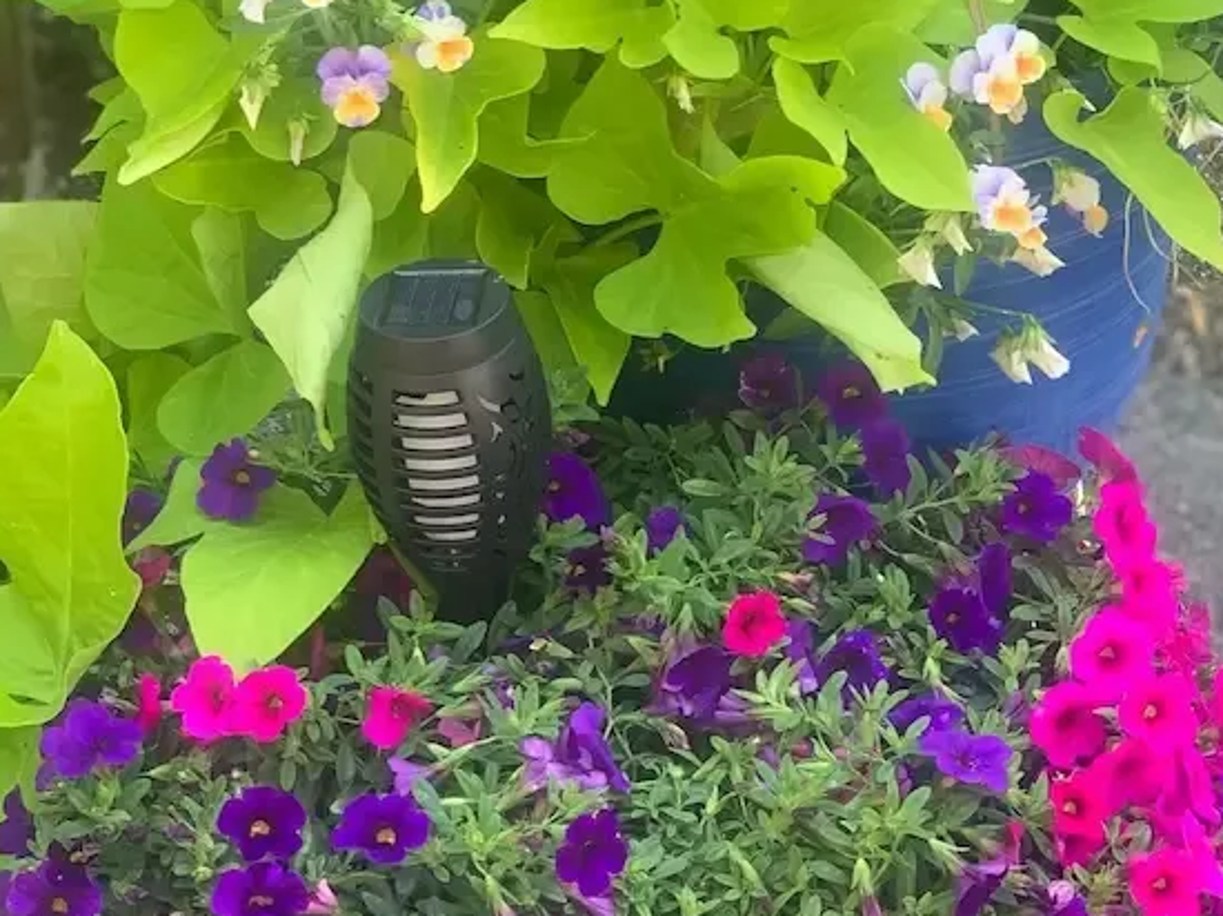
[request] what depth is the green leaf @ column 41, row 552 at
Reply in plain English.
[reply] Roughly 4.7 feet from the viewpoint.
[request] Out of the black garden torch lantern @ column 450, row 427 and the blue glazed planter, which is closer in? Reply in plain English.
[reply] The nearer one is the black garden torch lantern.
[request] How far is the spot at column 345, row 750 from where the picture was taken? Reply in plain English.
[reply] 4.6 feet or so.
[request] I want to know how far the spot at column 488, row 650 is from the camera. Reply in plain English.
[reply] Roughly 4.8 feet.
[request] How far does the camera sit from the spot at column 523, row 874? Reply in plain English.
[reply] The depth is 4.5 feet.
